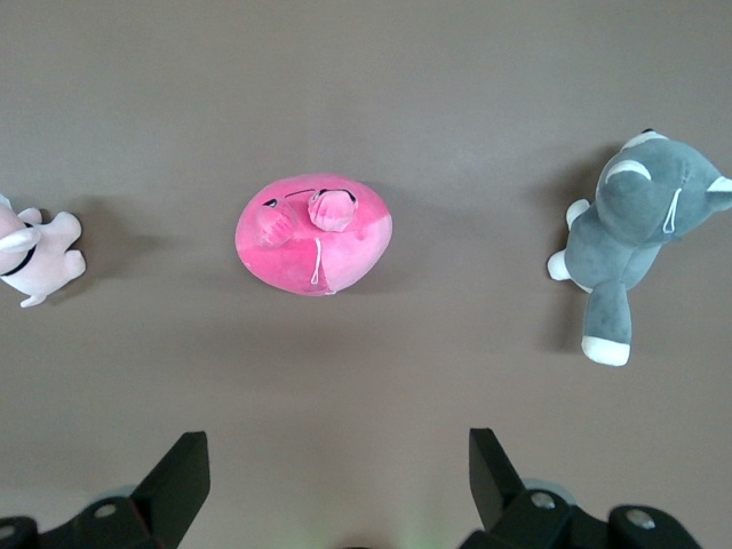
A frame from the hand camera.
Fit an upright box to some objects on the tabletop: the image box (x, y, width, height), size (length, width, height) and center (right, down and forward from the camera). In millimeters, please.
- pink round plush toy: [236, 174, 156, 122]; [156, 148, 198]; [-58, -46, 523] mm

